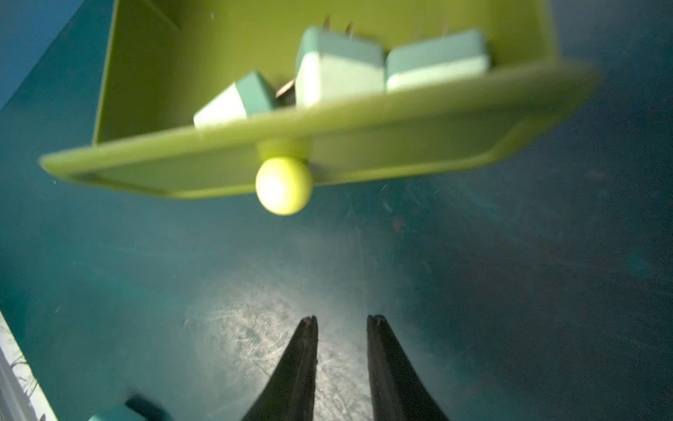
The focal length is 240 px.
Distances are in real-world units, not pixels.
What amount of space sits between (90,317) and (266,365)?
0.205 m

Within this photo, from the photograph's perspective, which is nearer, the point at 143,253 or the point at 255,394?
the point at 255,394

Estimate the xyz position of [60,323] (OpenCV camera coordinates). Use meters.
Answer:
(-0.290, 0.110, 0.248)

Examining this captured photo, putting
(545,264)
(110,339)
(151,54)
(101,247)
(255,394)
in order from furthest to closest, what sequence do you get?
1. (101,247)
2. (110,339)
3. (255,394)
4. (545,264)
5. (151,54)

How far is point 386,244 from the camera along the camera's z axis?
185 mm

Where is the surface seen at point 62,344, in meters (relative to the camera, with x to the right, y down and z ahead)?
(-0.278, 0.127, 0.240)

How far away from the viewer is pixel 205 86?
5.67 inches

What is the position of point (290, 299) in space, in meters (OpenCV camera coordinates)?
(-0.038, 0.068, 0.193)

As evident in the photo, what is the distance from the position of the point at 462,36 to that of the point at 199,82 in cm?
14.5

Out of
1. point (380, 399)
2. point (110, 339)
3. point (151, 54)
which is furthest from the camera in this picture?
point (110, 339)

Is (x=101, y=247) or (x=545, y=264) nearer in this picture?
(x=545, y=264)

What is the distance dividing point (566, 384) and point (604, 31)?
242 millimetres

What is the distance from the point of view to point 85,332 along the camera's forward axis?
0.777 feet

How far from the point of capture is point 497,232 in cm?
16.8

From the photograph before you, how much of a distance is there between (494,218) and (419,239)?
2.10 inches

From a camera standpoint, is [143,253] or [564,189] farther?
[143,253]

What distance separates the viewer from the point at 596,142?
0.167 m

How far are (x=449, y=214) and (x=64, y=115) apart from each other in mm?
555

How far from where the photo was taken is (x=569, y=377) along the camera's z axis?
140 mm

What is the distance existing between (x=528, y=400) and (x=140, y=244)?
0.345 m

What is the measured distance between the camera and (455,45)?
93 mm

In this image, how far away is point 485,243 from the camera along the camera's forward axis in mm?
168

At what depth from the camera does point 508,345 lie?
151mm
